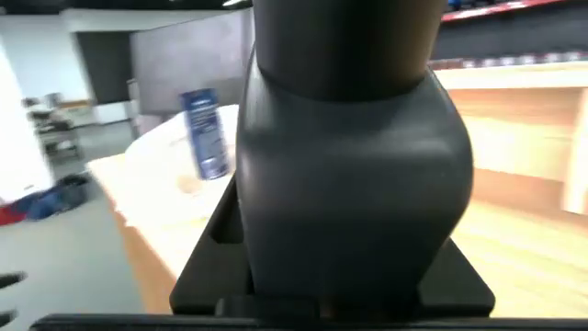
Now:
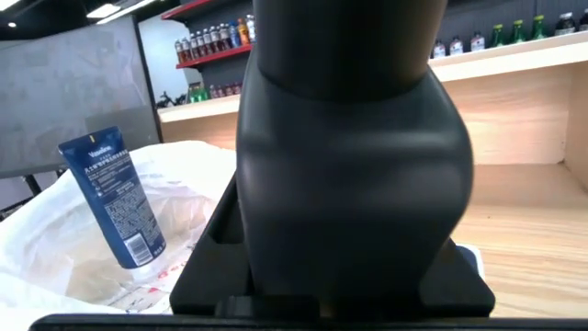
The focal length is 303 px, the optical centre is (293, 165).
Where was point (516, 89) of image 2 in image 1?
[534, 105]
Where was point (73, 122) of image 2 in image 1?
[197, 83]
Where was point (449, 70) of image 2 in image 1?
[455, 79]
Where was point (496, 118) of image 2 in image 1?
[514, 129]
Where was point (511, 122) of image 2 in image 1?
[527, 136]
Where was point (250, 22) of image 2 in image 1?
hidden
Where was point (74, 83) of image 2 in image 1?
[202, 55]
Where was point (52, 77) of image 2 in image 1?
[190, 49]
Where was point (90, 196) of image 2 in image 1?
[190, 128]
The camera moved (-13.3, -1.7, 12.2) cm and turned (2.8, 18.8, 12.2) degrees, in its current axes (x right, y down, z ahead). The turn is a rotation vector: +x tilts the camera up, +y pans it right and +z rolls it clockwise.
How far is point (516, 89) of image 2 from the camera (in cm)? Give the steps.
In image 1: (534, 105)
Lens distortion: small
Without the rotation = (534, 105) rotated by (-2.8, -18.8, -12.2) degrees = (388, 97)
Parallax in x = 388 - 516 = -128 px
Pixels from centre = 388 - 293 = 95 px
Depth = (focal length × move right - pixels from centre × move ahead) / parallax = (303 × (-13.3) - 95 × 12.2) / (-128) = (-4029.9 - 1159) / (-128) = -5188.9 / (-128) = 40.5 cm
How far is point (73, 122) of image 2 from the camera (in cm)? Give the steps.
In image 1: (197, 83)
Lens distortion: small
Without the rotation = (197, 83) rotated by (-2.8, -18.8, -12.2) degrees = (55, 122)
Parallax in x = 55 - 73 = -18 px
Pixels from centre = 55 - 293 = -238 px
Depth = (focal length × move right - pixels from centre × move ahead) / parallax = (303 × (-13.3) - (-238) × 12.2) / (-18) = (-4029.9 - (-2903.6)) / (-18) = -1126.3 / (-18) = 62.6 cm
